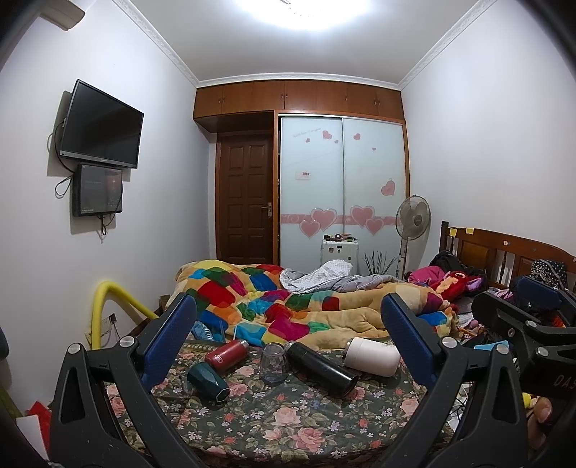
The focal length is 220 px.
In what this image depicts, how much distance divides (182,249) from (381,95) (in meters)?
2.967

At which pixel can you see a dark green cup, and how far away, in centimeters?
(208, 381), 37.3 centimeters

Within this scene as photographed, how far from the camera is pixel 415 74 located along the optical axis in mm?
1671

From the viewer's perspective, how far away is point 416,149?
2035 mm

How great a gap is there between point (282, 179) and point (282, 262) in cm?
92.9

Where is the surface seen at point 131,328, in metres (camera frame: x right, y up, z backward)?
(-1.186, -0.733, -1.238)

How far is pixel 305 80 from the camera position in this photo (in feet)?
7.100

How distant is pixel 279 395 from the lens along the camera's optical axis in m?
0.401

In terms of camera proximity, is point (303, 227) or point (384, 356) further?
point (303, 227)

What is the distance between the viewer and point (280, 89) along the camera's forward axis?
7.203 feet

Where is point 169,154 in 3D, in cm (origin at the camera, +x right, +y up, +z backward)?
(-117.6, 76.7, -186.7)

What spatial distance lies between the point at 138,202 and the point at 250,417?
1.687 m

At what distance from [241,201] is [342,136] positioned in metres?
1.608

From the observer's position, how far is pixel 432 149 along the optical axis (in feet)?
5.598

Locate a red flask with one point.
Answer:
(227, 355)

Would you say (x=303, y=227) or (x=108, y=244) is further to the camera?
(x=303, y=227)

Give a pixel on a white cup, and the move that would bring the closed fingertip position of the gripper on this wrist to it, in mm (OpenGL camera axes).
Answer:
(373, 356), offset (199, -260, -304)

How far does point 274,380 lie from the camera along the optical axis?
17.73 inches

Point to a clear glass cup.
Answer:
[274,362]

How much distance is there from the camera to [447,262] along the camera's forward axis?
127.9 cm

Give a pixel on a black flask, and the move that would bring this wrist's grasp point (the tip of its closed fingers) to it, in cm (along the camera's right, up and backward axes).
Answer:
(322,369), offset (7.8, -27.8, -29.8)

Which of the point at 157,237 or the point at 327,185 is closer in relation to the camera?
the point at 157,237

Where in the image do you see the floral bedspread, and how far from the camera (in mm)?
(288, 418), 335 mm
